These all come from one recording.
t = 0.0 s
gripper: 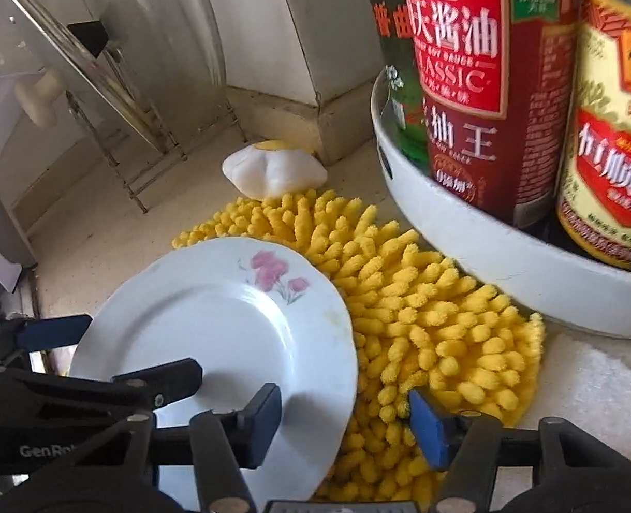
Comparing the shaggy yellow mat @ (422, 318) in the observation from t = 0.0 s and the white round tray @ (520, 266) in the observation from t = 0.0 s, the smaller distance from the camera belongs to the white round tray.
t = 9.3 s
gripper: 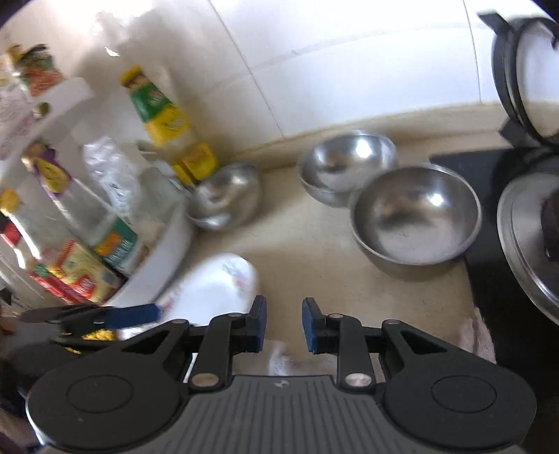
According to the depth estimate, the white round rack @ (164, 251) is 0.32 meters from the camera.
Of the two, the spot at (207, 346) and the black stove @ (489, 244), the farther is the black stove @ (489, 244).
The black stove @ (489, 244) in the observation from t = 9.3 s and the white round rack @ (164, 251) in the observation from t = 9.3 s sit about 0.38 meters from each other.
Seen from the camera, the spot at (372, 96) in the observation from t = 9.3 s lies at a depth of 0.32 meters.
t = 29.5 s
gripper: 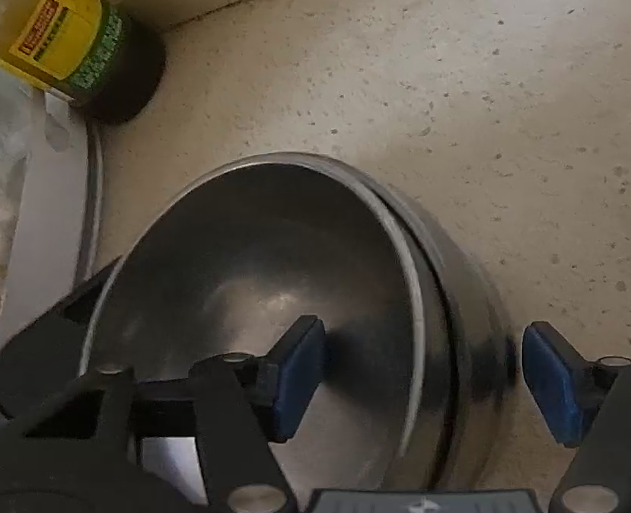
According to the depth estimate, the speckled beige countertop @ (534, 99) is 0.21 meters from the camera.
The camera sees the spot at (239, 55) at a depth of 0.31 meters.
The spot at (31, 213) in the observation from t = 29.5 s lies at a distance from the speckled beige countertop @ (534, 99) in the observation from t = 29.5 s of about 0.27 meters.
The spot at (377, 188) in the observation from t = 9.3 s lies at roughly 0.23 meters from the camera.
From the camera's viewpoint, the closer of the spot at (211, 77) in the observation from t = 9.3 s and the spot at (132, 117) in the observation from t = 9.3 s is the spot at (211, 77) in the observation from t = 9.3 s.
